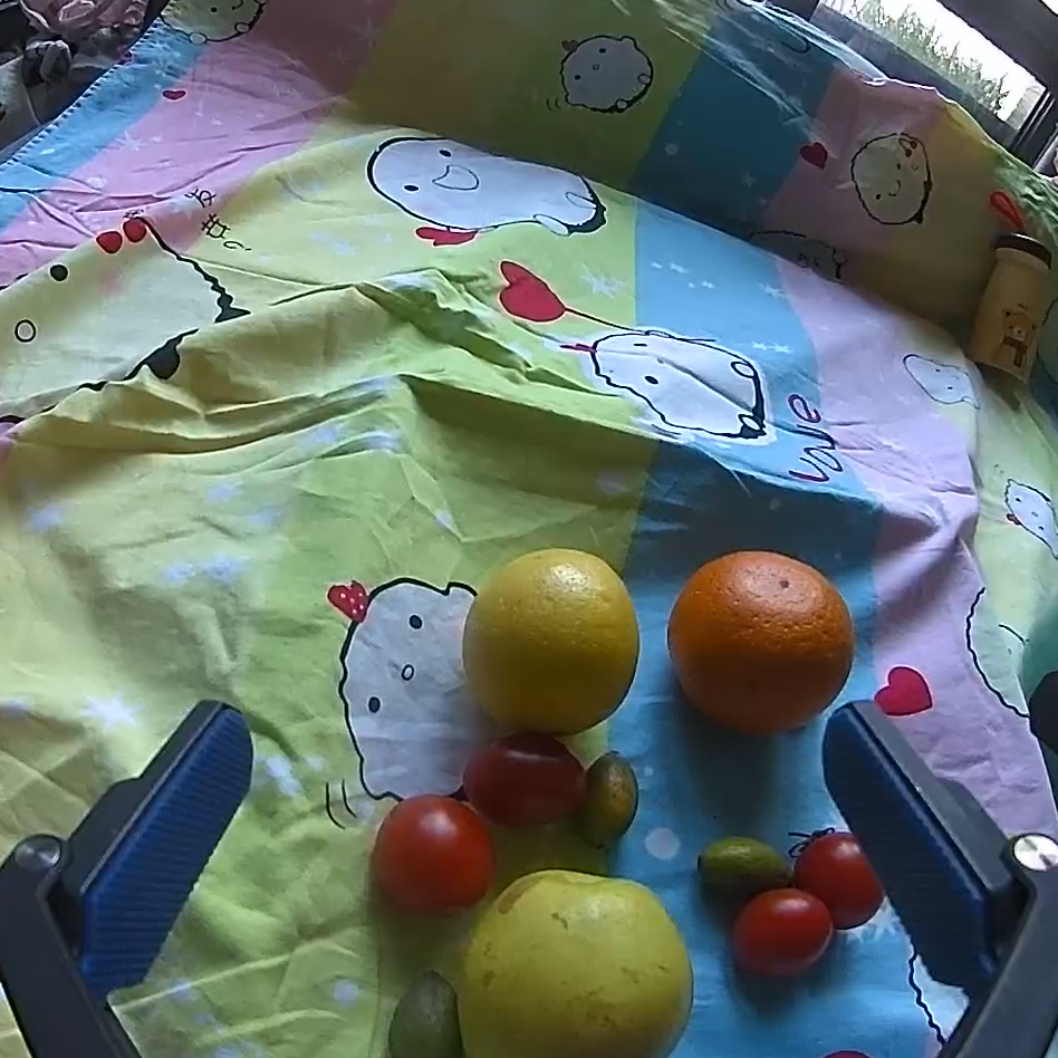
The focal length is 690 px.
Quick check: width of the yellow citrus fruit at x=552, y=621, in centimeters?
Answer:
I'd say 4.8 cm.
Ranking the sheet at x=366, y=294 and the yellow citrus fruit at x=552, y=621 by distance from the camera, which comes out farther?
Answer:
I think the sheet.
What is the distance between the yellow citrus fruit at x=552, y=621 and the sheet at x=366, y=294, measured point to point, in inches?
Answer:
That's roughly 7.1 in.
